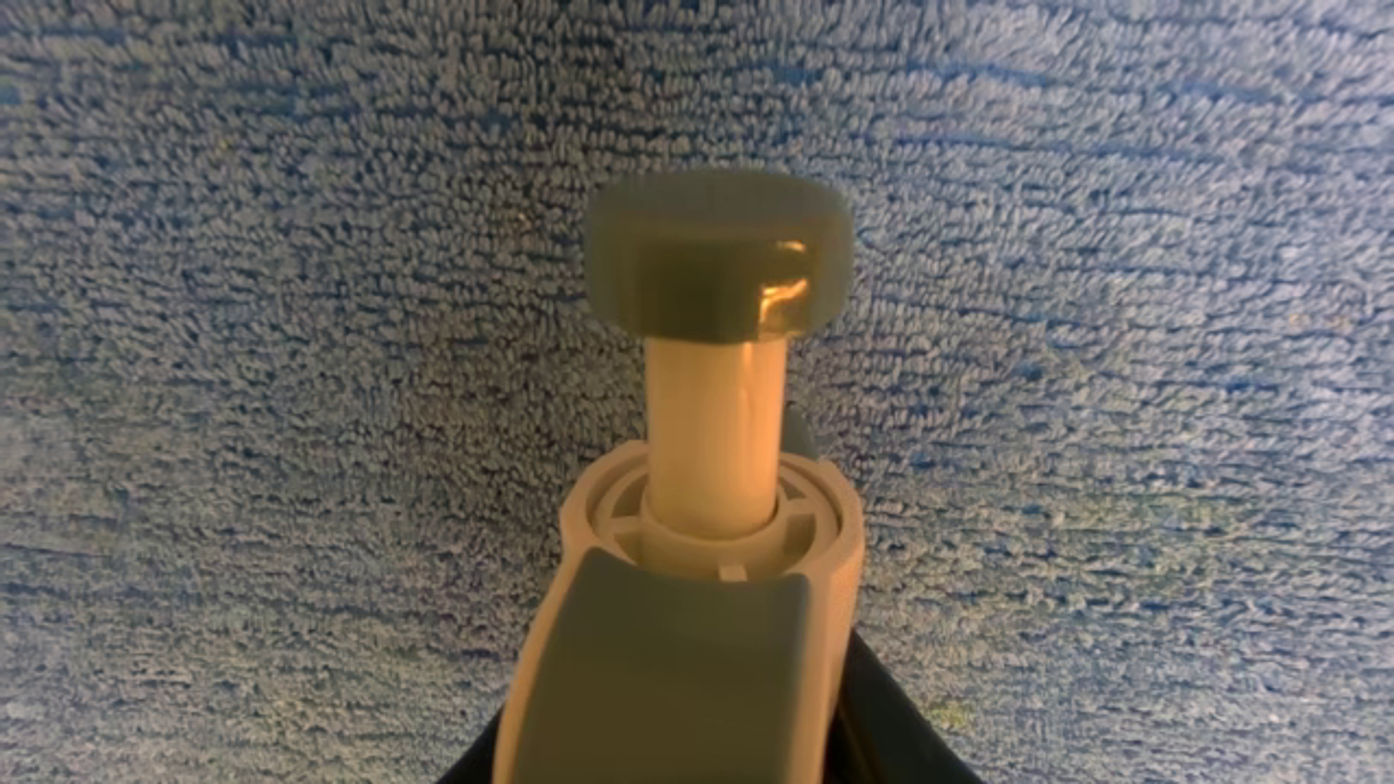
What's the minimum gripper opening that fits around the white shaft? approx. 1.4 centimetres
distance camera the white shaft approx. 7.0 centimetres
